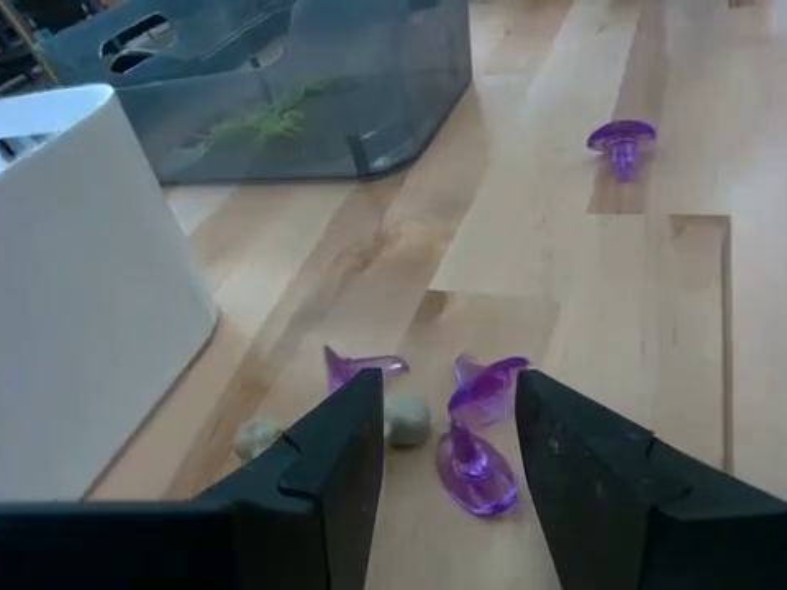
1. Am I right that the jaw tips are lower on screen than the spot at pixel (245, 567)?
No.
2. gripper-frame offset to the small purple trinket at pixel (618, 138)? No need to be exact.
To get to the small purple trinket at pixel (618, 138): 7 centimeters right, 4 centimeters up and 11 centimeters forward.
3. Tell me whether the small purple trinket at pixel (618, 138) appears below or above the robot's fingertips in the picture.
The small purple trinket at pixel (618, 138) appears above the robot's fingertips in the picture.
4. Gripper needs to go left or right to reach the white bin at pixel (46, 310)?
Pretty sure it's left.
